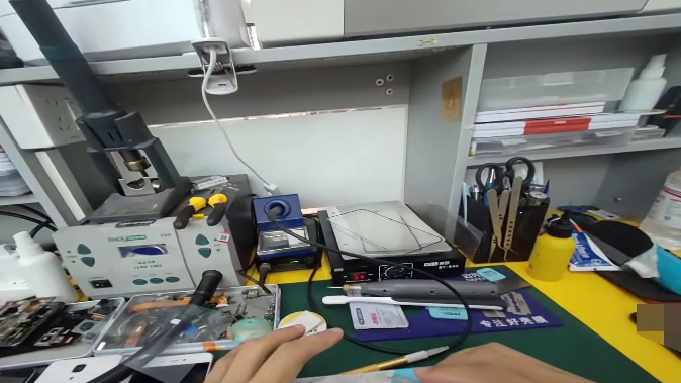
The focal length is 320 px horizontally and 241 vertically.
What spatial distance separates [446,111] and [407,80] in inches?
5.59

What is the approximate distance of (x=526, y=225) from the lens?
43.3 cm

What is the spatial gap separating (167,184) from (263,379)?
1.043 ft

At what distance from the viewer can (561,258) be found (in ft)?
1.300

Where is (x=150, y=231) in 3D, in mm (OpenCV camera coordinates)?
(-207, 58, 327)

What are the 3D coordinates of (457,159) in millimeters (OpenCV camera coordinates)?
(145, -50, 436)

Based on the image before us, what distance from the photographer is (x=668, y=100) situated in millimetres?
498

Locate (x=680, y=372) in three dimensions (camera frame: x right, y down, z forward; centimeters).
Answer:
(27.0, 19.3, 27.3)

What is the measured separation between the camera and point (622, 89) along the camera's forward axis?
43.9 centimetres

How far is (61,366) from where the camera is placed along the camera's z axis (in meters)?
0.253

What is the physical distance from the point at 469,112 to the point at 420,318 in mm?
310

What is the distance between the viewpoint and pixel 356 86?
546 mm

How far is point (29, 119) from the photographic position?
330mm

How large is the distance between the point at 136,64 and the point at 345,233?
35.1 cm

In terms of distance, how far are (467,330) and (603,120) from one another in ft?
1.179

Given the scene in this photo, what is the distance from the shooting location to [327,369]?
10.39 inches

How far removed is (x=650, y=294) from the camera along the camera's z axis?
0.365 meters
